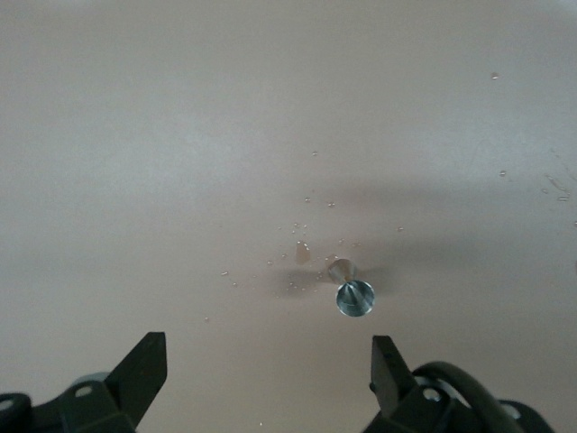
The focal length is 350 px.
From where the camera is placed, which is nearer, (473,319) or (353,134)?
(353,134)

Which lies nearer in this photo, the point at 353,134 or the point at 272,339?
the point at 353,134

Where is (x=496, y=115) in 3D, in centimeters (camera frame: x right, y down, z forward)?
(30.6, -15.7, 51.7)

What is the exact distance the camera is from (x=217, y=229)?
1.774ft

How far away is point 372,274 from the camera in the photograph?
0.55 metres

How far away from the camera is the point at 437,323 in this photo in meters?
0.56

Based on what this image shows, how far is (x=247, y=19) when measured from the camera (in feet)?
1.65

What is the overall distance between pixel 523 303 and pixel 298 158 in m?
0.43

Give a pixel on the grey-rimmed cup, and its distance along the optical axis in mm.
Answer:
[352, 297], 439 mm

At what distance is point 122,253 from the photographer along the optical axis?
0.55 meters

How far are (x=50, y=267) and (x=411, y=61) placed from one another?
64.0cm

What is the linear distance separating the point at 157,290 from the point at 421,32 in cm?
55.9

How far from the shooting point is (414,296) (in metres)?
0.55

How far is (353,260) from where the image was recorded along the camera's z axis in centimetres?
54.6

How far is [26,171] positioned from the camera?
532 mm

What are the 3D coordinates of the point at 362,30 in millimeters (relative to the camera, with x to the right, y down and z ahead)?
(104, -275, 503)

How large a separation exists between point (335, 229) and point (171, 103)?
31.1 cm
